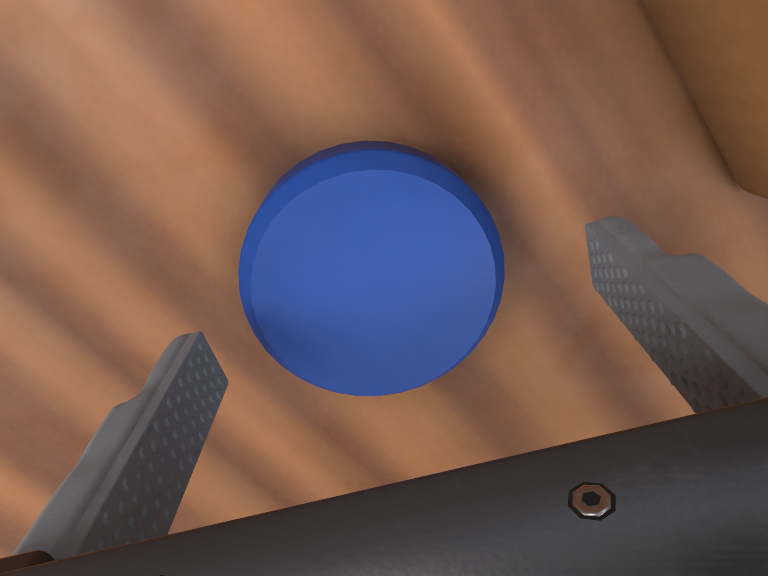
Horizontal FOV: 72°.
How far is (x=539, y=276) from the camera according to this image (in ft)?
0.664

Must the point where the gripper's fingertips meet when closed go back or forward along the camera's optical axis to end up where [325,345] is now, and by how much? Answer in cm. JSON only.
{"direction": "forward", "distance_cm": 2.7}

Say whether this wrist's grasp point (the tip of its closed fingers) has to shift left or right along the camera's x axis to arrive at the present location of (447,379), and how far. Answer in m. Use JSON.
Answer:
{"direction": "right", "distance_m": 0.023}

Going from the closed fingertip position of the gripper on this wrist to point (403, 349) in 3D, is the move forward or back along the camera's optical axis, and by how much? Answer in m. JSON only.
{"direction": "forward", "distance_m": 0.030}

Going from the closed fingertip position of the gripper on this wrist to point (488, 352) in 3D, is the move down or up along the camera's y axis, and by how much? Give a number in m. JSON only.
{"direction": "down", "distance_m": 0.020}

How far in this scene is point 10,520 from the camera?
9.02 inches

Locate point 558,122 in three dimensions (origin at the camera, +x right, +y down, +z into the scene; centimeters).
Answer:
(5.9, -5.6, 18.0)

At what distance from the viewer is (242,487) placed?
232 mm

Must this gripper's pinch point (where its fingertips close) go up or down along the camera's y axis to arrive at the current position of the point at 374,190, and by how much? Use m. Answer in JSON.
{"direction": "up", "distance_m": 0.035}

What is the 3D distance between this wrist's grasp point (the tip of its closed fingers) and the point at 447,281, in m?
0.029

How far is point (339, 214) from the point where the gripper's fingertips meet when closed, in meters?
0.034

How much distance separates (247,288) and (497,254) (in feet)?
0.269

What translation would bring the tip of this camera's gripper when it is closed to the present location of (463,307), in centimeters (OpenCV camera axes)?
(2.4, 0.1, 2.5)

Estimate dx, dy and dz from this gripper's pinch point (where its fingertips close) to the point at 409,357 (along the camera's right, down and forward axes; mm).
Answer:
(6, 18, 32)

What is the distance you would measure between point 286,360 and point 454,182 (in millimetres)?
81

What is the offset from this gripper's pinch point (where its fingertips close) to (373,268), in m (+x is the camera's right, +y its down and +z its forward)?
(-0.006, -0.012, 0.017)

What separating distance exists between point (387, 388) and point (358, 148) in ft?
0.273

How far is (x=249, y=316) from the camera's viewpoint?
6.96 inches

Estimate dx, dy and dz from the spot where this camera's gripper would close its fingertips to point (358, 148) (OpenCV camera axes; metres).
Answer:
(-0.011, -0.049, 0.011)

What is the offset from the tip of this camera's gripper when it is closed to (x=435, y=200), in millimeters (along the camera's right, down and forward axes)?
(13, -33, 10)
